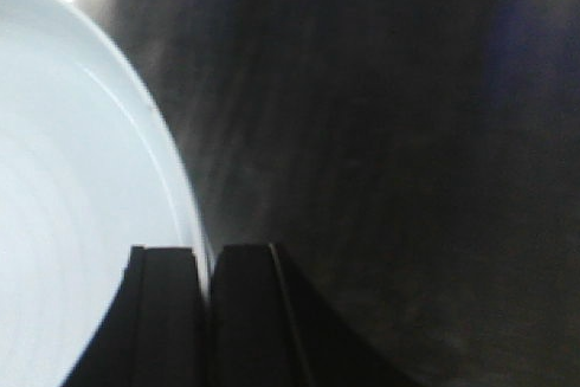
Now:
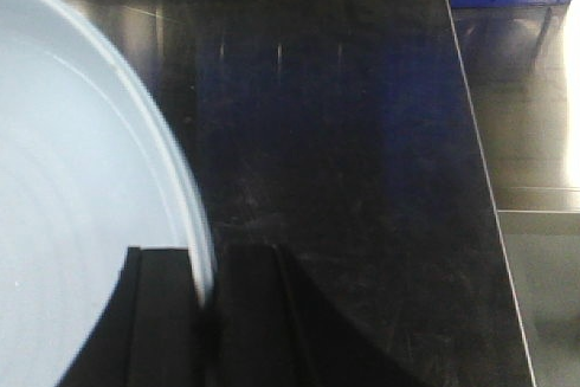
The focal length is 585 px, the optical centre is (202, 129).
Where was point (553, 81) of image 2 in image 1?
out of view
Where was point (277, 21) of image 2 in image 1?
out of view
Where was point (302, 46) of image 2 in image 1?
[543, 54]
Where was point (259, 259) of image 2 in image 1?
on the gripper
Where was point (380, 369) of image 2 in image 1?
on the gripper
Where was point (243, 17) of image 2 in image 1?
out of view
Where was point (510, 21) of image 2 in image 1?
out of view
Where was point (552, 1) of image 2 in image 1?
out of view
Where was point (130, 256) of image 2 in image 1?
on the gripper
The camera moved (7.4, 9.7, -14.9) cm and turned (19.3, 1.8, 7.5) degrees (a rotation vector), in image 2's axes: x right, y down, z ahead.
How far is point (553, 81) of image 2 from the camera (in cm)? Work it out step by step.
Match in image 1: out of view, so can't triangulate
Depth ~ 93.6 cm
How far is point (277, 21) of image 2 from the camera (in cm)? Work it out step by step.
Match in image 1: out of view, so can't triangulate
Depth ~ 44.3 cm
